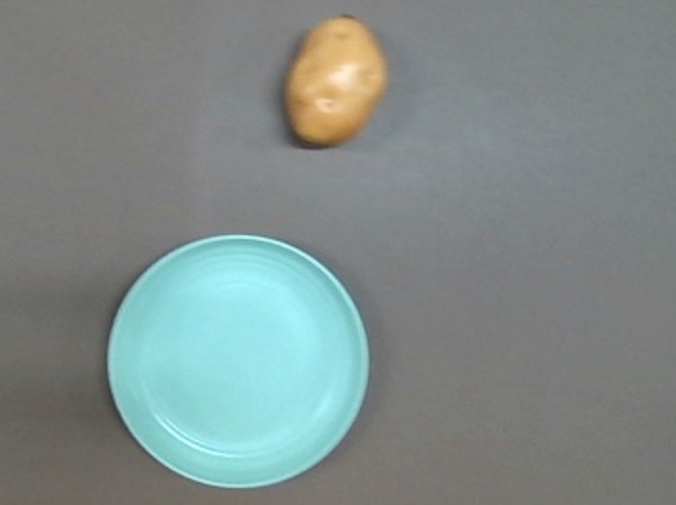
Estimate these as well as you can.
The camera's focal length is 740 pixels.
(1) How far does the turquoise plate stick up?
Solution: In this pose, the height of the turquoise plate is 0.8 inches.
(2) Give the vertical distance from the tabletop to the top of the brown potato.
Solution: Measured up from the tabletop, the highest point of the brown potato is at 2.1 inches.
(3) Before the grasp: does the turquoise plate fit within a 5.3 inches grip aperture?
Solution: no
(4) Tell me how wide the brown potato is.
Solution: The true width of the brown potato is 2.6 inches.
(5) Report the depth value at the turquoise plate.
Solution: The camera sees the turquoise plate at a depth of 22.8 inches.
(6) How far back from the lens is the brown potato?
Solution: From the viewpoint of this photo, the brown potato is 20.2 inches away.
